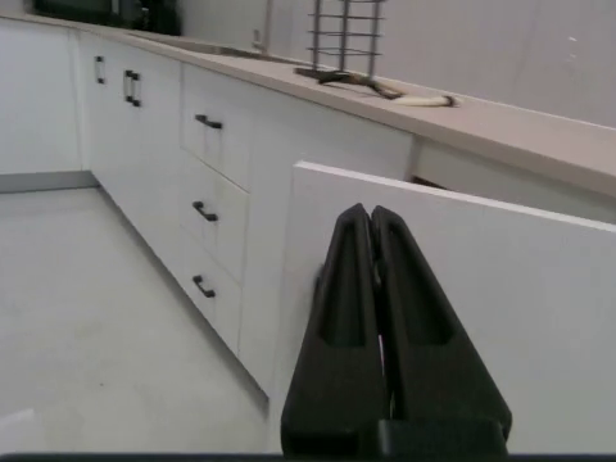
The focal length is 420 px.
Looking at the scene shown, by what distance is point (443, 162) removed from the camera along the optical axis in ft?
1.673

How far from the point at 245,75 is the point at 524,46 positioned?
0.672 metres

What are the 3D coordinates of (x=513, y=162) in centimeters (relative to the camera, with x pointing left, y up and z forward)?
(-21.6, 7.2, 42.0)

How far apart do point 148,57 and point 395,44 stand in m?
0.745

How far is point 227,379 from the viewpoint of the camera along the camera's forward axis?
1.113 meters

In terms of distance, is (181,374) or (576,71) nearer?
(576,71)

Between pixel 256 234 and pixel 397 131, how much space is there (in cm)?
48.1

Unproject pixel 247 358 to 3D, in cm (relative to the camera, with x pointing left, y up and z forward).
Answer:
(15.4, -32.9, 109.0)

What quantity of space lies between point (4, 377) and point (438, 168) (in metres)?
1.143

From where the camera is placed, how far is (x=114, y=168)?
178.2 cm

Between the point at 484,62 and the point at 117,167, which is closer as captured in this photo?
the point at 484,62

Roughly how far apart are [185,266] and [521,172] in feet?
3.641

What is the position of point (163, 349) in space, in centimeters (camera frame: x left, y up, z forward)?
(39.9, -33.1, 119.5)

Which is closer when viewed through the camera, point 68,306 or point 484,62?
point 484,62

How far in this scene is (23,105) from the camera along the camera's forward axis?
6.005 feet

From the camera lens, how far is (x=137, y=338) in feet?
4.036

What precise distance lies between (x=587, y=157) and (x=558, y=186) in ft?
0.253

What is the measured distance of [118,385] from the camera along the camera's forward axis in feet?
3.527

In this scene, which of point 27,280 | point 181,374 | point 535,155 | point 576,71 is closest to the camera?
point 535,155

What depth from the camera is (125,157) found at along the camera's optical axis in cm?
163.2

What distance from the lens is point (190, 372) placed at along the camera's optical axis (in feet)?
3.701

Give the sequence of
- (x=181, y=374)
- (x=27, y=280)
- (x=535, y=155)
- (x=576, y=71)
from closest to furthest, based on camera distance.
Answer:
(x=535, y=155) → (x=576, y=71) → (x=181, y=374) → (x=27, y=280)

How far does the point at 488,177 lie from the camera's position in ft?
1.511
